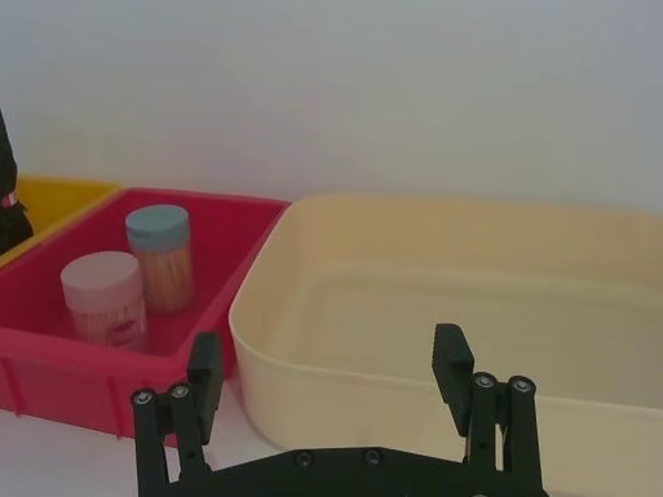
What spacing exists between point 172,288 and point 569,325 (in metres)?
0.320

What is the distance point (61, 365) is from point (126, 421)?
52mm

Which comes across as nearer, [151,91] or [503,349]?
[503,349]

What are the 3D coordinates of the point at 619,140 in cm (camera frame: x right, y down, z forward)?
(25.5, -9.7, 45.7)

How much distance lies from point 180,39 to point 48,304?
0.273 metres

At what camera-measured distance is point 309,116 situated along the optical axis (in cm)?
49.4

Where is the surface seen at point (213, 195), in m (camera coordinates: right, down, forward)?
(-0.112, -0.050, 0.475)

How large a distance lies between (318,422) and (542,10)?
37.2 centimetres

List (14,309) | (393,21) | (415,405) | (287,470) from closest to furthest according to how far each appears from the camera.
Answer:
(287,470) < (415,405) < (14,309) < (393,21)

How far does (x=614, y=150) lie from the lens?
1.516ft

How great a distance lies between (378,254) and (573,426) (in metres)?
0.254

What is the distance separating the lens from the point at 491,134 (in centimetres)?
47.4

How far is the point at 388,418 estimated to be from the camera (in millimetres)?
269

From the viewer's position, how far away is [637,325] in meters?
0.422

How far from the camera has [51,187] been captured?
1.642 feet

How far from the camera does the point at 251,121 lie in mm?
504

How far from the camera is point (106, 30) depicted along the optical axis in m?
0.482

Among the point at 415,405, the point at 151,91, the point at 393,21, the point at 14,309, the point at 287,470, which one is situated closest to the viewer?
the point at 287,470

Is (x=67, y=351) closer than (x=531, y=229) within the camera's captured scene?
Yes

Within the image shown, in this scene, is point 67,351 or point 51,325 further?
point 51,325

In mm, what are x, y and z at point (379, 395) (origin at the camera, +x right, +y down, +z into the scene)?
(24, 74, 261)

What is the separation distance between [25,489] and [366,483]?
0.848 feet

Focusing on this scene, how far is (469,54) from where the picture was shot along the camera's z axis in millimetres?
445
